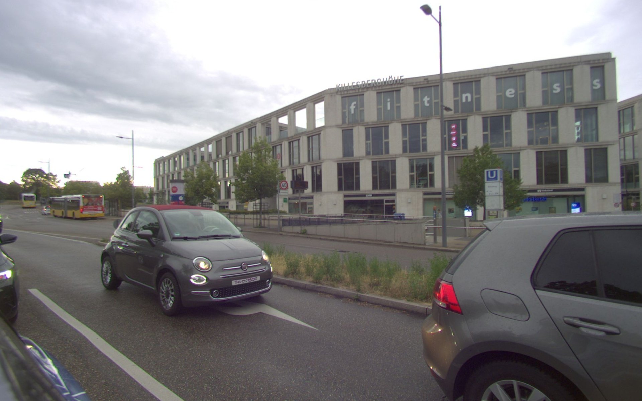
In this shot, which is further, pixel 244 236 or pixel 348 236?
pixel 348 236

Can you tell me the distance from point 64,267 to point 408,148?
3513 cm

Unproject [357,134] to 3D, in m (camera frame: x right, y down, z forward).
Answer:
(4.95, -7.46, 39.66)

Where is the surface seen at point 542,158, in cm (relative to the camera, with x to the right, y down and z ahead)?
(2319, -406, 3414)

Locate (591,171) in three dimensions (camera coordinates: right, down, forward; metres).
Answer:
(27.25, -2.65, 33.02)

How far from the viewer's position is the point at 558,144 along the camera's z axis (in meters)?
33.4

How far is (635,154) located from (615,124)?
68.6ft

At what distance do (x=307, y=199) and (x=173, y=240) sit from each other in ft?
127

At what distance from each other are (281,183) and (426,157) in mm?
19948

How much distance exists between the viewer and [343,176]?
40541 mm

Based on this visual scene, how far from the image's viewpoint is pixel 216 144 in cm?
6542

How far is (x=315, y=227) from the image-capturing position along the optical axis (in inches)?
760

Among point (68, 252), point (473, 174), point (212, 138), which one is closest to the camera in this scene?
point (68, 252)

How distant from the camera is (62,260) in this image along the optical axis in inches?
367

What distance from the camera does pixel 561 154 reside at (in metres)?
34.3

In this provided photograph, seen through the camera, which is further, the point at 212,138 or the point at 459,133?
the point at 212,138

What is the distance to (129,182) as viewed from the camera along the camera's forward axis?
44.8 meters

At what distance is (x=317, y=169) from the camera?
43.2 m

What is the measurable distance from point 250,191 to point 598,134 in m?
34.0

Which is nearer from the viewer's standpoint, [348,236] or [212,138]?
[348,236]

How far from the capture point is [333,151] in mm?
40535

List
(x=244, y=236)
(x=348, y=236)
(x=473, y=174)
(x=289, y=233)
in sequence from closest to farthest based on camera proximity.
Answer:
(x=244, y=236), (x=348, y=236), (x=289, y=233), (x=473, y=174)

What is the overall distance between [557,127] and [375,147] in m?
21.0
